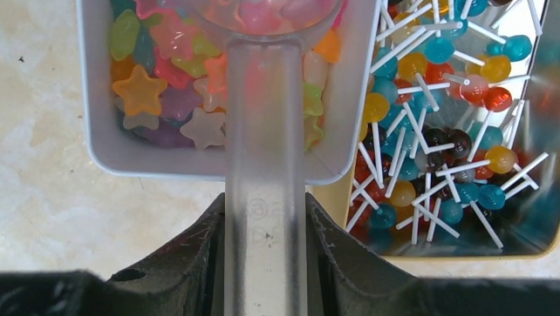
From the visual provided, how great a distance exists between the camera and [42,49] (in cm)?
17.3

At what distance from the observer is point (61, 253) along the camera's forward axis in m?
0.203

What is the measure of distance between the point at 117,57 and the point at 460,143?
176mm

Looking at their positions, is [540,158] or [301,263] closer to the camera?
[301,263]

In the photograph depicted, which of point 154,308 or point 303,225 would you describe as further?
point 303,225

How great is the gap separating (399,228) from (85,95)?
0.159 meters

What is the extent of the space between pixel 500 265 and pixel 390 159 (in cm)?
12.9

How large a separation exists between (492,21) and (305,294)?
0.175 metres

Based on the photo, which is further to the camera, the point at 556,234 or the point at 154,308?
the point at 556,234

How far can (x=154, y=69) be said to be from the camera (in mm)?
162

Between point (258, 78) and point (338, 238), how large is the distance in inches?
2.25

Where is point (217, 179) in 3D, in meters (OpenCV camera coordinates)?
(-0.024, 0.008, 0.144)

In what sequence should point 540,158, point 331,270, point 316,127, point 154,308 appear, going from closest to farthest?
point 154,308 → point 331,270 → point 316,127 → point 540,158

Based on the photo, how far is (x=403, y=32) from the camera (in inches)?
6.84

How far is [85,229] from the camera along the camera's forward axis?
20.1cm

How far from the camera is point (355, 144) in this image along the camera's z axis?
143 mm

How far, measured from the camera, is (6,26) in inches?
6.59

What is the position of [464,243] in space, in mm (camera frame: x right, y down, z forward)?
(97, 45, 199)

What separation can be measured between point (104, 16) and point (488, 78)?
0.186m

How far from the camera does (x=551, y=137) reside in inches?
7.58

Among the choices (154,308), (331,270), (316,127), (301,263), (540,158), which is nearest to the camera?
(154,308)

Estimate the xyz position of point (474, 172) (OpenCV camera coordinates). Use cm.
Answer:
(10.5, 0.8, 20.4)

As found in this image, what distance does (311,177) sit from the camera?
149 millimetres
